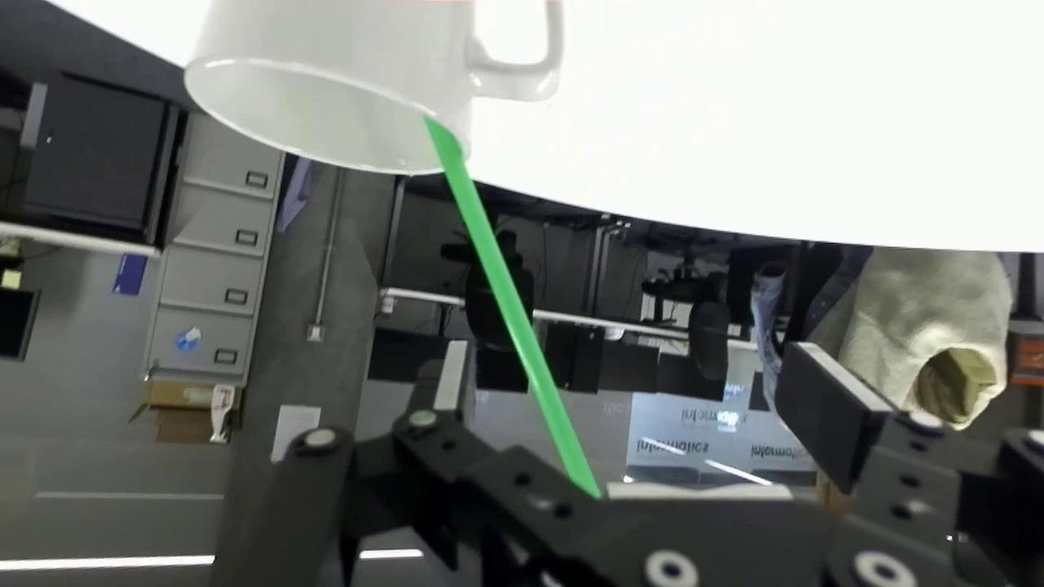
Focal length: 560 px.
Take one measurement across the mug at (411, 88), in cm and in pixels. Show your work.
Real size: about 11.4 cm
Opposite edges: (186, 88), (555, 88)
Size in pixels = 555 - 186 = 369 px
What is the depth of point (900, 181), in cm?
44.0
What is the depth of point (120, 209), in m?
2.450
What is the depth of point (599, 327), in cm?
387.2
